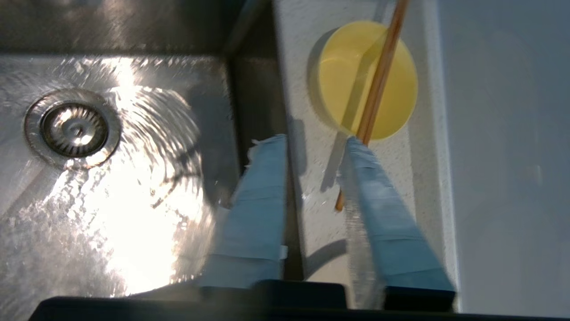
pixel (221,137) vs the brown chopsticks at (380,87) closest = brown chopsticks at (380,87)
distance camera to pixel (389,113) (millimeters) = 318
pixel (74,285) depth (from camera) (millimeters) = 431
